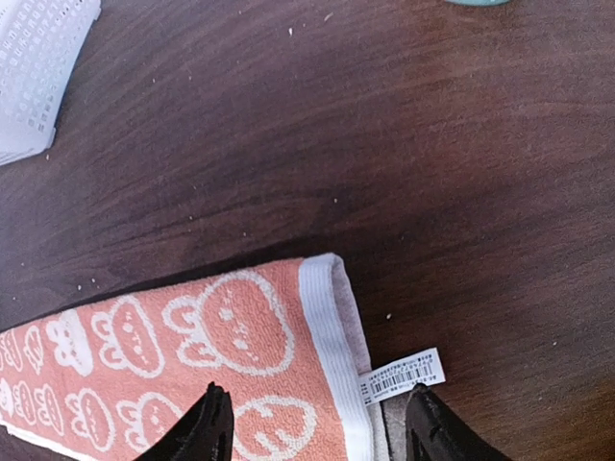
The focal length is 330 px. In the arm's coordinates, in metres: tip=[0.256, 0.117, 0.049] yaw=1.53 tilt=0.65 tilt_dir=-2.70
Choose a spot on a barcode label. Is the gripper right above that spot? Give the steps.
Barcode label: at (398, 376)
Spot straight below the gripper: (340, 379)
Offset right in the picture ≈ 0.022 m
Offset up in the picture ≈ -0.002 m
Picture right, in the arm's axes = (cos(yaw), sin(yaw)) = (cos(1.53), sin(1.53)) = (0.041, 0.999)
Picture up, in the arm's axes = (-sin(yaw), cos(yaw)) = (-0.999, 0.041)
Move = offset right · picture right + offset up · picture up = 0.022 · (0.041, 0.999) + (-0.002) · (-0.999, 0.041) = (0.003, 0.022) m
Target = tip + move = (0.256, 0.117) + (0.003, 0.022) = (0.259, 0.139) m
Distance to move = √(0.003² + 0.022²) = 0.022 m
Lined up (within 0.02 m)? 0.022 ≥ 0.02, so no
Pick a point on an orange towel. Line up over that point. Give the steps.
Orange towel: at (101, 376)
Spot straight below the gripper: (340, 379)
Offset right in the picture ≈ -0.164 m
Offset up in the picture ≈ -0.031 m
Picture right, in the arm's axes = (cos(yaw), sin(yaw)) = (cos(1.53), sin(1.53)) = (0.041, 0.999)
Picture up, in the arm's axes = (-sin(yaw), cos(yaw)) = (-0.999, 0.041)
Move = offset right · picture right + offset up · picture up = -0.164 · (0.041, 0.999) + (-0.031) · (-0.999, 0.041) = (0.024, -0.165) m
Target = tip + move = (0.256, 0.117) + (0.024, -0.165) = (0.280, -0.048) m
Distance to move = √(0.024² + (-0.165)²) = 0.167 m
Lined up before moving (within 0.02 m)? 0.167 ≥ 0.02, so no
